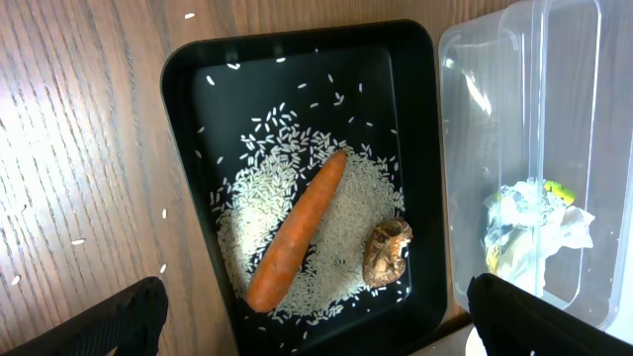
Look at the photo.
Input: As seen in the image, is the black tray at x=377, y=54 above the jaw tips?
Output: yes
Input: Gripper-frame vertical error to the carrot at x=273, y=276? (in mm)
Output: down 92 mm
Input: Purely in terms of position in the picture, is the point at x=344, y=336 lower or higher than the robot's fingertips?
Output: lower
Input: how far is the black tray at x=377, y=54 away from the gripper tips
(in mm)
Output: 216 mm
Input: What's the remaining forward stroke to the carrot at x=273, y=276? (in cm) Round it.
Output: 11 cm
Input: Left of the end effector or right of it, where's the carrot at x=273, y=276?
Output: left
